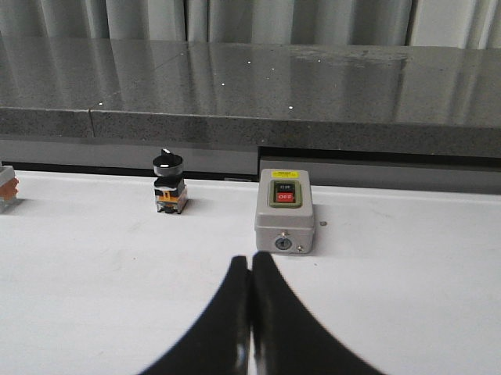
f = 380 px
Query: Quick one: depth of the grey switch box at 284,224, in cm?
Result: 38.1 cm
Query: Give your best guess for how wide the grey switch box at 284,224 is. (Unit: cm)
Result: 5.6 cm
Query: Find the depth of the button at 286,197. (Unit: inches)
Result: 15.7 in
